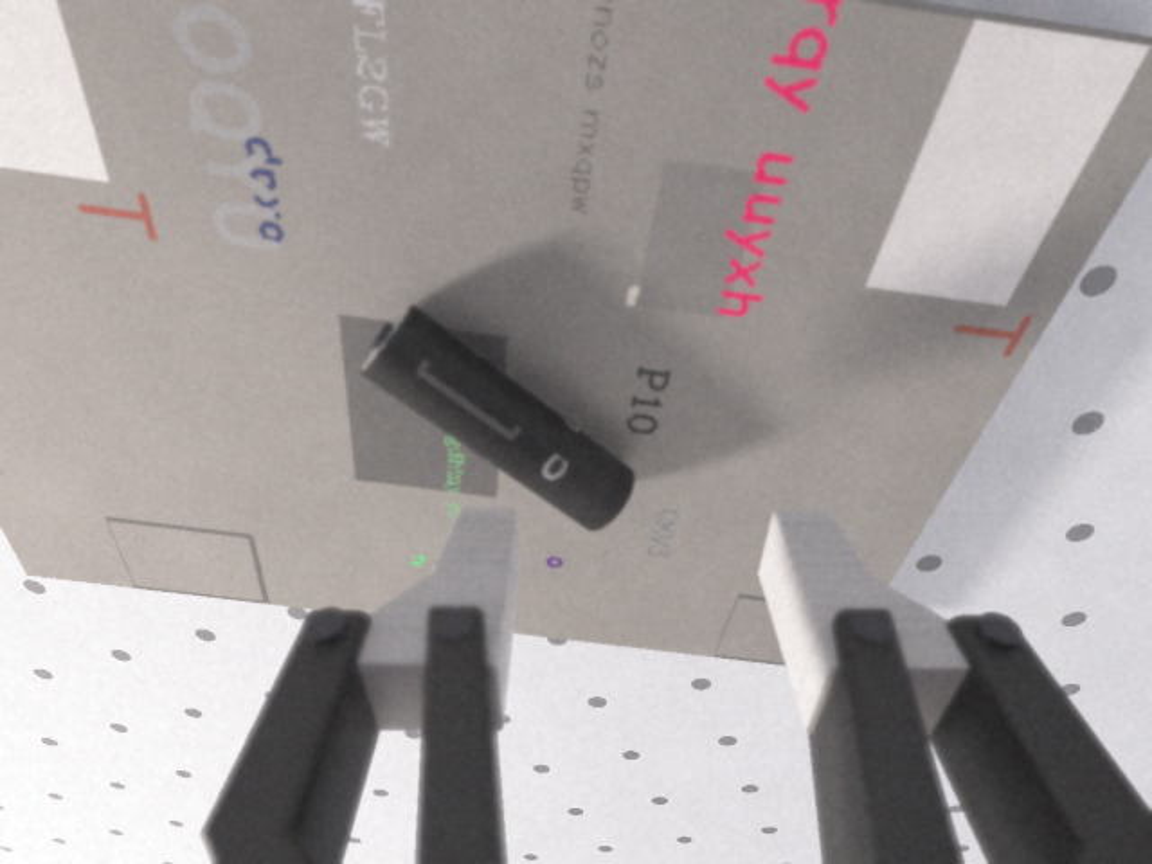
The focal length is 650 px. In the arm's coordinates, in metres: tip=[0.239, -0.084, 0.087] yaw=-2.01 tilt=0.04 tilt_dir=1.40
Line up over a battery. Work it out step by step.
Battery: at (497, 418)
Where the gripper would land: (637, 439)
Offset right in the picture ~ -0.024 m
Offset up in the picture ~ 0.013 m
Picture right, in the arm's axes = (cos(yaw), sin(yaw)) = (cos(-2.01), sin(-2.01)) = (-0.425, -0.905)
Picture up, in the arm's axes = (-sin(yaw), cos(yaw)) = (0.905, -0.425)
Move = offset right * picture right + offset up * picture up = -0.024 * (-0.425, -0.905) + 0.013 * (0.905, -0.425) = (0.022, 0.016) m
Target = tip + move = (0.239, -0.084) + (0.022, 0.016) = (0.261, -0.068) m
Length of the move = sqrt(0.022**2 + 0.016**2) = 0.027 m
Lined up to begin with (within 0.02 m)? 0.027 >= 0.02, so no
